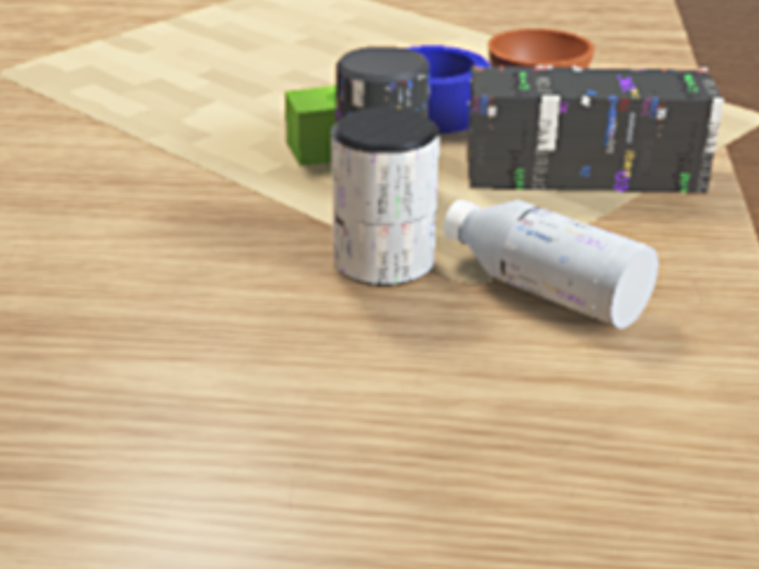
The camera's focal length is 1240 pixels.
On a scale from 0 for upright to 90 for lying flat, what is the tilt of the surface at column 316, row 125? 0°.
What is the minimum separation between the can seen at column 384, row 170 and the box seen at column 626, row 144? 10.7 centimeters.
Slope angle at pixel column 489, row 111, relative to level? 90°.
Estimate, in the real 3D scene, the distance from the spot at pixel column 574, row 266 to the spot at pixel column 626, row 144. 21.1 centimeters.
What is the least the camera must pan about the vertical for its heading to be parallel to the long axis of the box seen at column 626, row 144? 89°.
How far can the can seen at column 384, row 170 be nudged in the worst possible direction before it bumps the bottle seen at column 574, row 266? 0.7 centimeters.
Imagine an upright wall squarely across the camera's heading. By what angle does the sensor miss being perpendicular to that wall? 60°.
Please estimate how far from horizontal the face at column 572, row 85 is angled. 1°.
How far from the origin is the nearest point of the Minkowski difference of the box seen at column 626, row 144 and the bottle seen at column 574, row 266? 9.8 centimeters.
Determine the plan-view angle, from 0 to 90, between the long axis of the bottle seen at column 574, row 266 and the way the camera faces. 50°.
